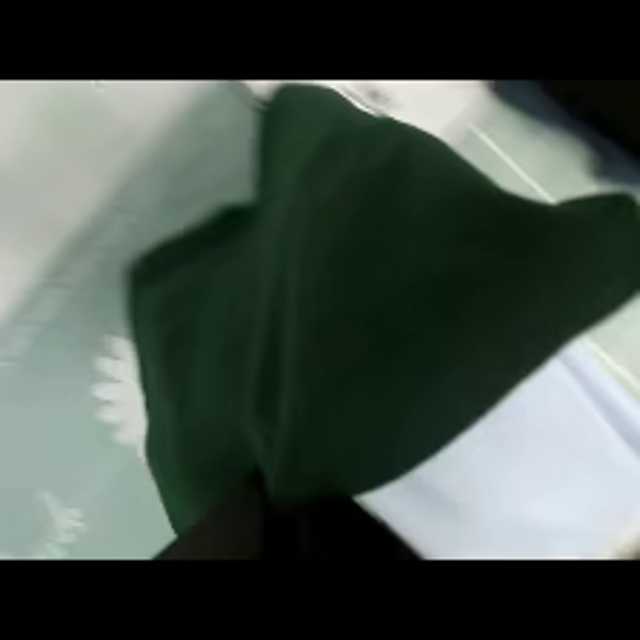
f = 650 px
Camera distance of the spot at pixel (635, 410)? Measure in inches.

19 inches.

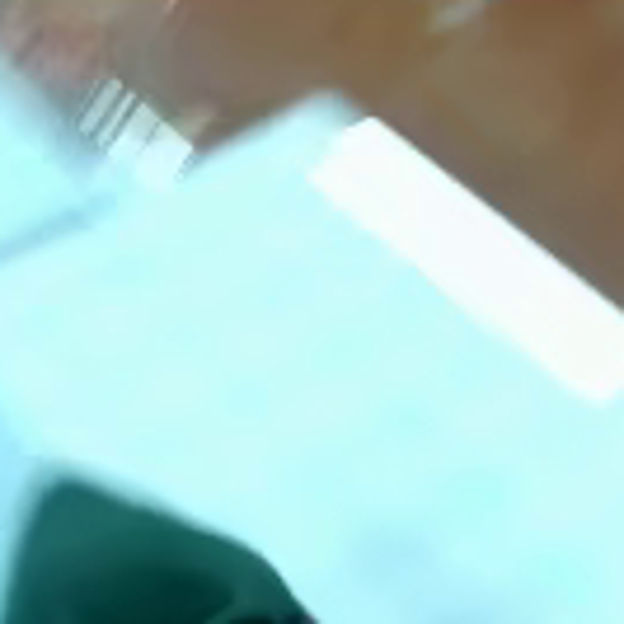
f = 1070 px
Camera distance of the spot at pixel (429, 532)? Measure in inches.

26 inches.

